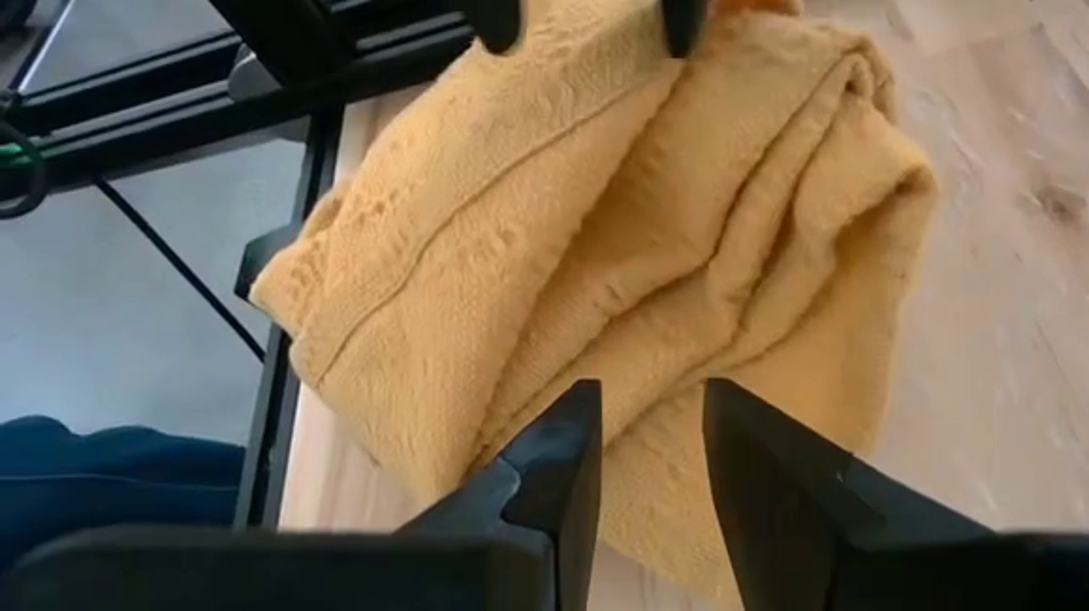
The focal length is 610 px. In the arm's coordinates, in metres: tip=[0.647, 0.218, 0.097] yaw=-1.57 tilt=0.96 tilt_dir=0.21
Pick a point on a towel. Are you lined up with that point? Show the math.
Towel: pixel (649, 371)
Spot straight below the gripper: (719, 523)
Offset right in the picture ≈ -0.008 m
Offset up in the picture ≈ 0.027 m
Picture right, in the arm's axes = (cos(yaw), sin(yaw)) = (cos(-1.57), sin(-1.57)) = (0.001, -1.000)
Picture up, in the arm's axes = (-sin(yaw), cos(yaw)) = (1.000, 0.001)
Move = offset right * picture right + offset up * picture up = -0.008 * (0.001, -1.000) + 0.027 * (1.000, 0.001) = (0.027, 0.008) m
New position = tip + move = (0.647, 0.218) + (0.027, 0.008) = (0.674, 0.226) m
Length of the move = sqrt(0.027^2 + 0.008^2) = 0.028 m
Lined up (within 0.02 m)? 0.028 >= 0.02, so no
